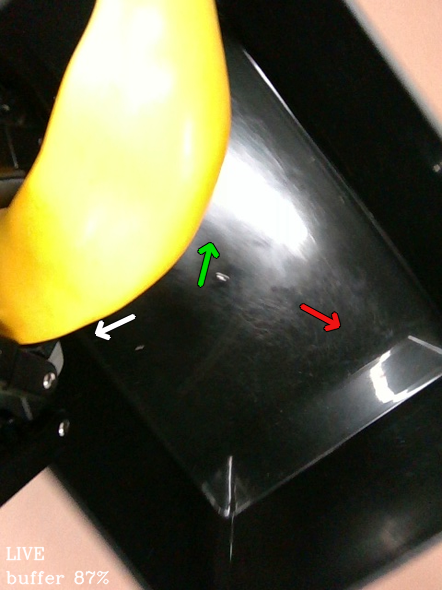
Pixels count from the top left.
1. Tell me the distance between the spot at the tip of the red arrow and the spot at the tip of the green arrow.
Around 107 millimetres
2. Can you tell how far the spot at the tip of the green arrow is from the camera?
Around 254 millimetres
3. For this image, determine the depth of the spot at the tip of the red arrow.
Around 253 millimetres
